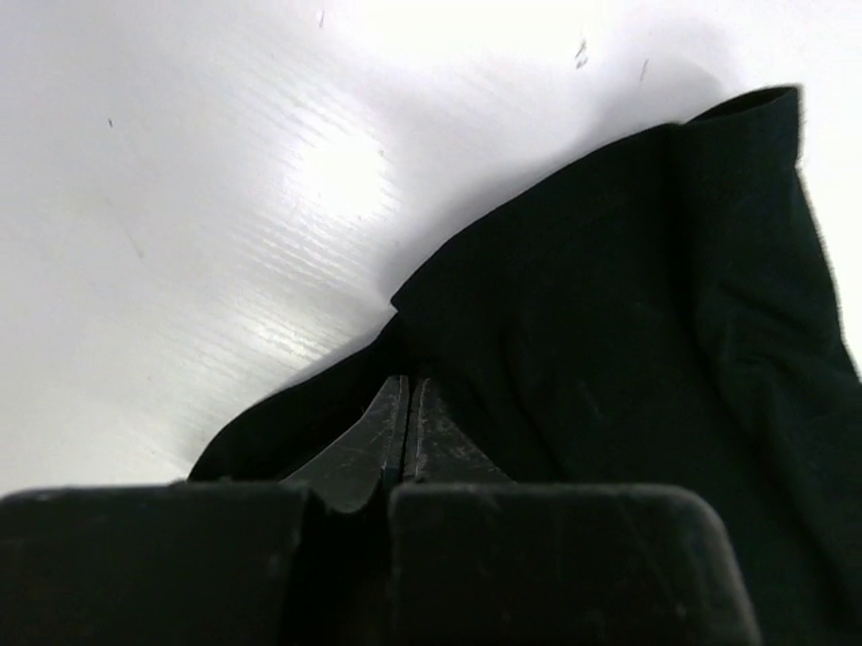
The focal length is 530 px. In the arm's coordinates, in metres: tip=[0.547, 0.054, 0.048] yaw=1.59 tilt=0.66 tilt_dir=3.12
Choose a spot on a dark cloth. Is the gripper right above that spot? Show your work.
Dark cloth: at (629, 326)
Where the gripper would land: (414, 367)
Error right in the image ≈ 0.068 m
Error up in the image ≈ 0.014 m
Image right, in the arm's axes = (cos(yaw), sin(yaw)) = (cos(1.59), sin(1.59)) = (-0.019, 1.000)
Image up, in the arm's axes = (-sin(yaw), cos(yaw)) = (-1.000, -0.019)
Move = error right × image right + error up × image up = 0.068 × (-0.019, 1.000) + 0.014 × (-1.000, -0.019) = (-0.015, 0.068) m
Goal = tip + move = (0.547, 0.054) + (-0.015, 0.068) = (0.532, 0.122) m
Length of the move = √((-0.015)² + 0.068²) = 0.070 m
Lined up (within 0.02 m)? 0.070 ≥ 0.02, so no
